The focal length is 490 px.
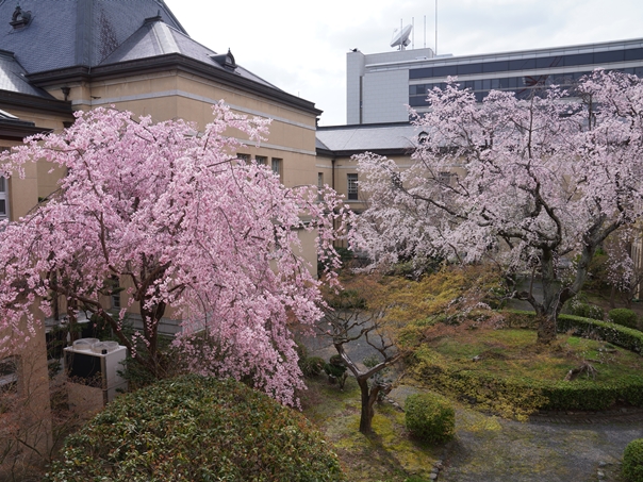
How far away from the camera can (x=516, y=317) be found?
17.8m

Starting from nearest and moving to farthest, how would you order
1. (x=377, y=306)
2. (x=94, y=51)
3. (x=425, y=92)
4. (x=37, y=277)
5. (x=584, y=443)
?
(x=37, y=277) < (x=584, y=443) < (x=377, y=306) < (x=94, y=51) < (x=425, y=92)

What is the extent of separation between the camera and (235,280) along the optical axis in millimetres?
7595

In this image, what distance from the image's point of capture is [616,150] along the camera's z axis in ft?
45.1

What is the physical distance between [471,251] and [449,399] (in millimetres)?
6133

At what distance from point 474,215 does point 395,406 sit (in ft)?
21.6

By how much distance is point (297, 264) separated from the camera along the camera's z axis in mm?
9532

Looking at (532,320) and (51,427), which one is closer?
(51,427)

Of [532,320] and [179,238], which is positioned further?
[532,320]

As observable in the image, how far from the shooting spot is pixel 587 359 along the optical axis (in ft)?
46.6

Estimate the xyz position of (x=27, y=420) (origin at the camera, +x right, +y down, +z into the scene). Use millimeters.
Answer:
(-4519, 2762, 7382)

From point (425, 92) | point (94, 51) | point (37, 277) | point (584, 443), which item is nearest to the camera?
point (37, 277)

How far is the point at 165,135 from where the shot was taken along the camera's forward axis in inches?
340

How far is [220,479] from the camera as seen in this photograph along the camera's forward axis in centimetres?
478

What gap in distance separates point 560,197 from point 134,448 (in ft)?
49.0

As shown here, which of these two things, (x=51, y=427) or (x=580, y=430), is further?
(x=580, y=430)

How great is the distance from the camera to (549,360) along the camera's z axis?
1397 cm

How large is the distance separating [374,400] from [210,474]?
6.35m

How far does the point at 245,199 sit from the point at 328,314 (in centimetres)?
503

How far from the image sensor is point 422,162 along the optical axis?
65.8ft

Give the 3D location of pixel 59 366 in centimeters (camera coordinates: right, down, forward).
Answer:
(-624, 298, 1144)

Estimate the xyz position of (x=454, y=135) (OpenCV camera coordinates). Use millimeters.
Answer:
(4567, -3636, 16849)

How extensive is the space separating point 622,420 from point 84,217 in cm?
1263
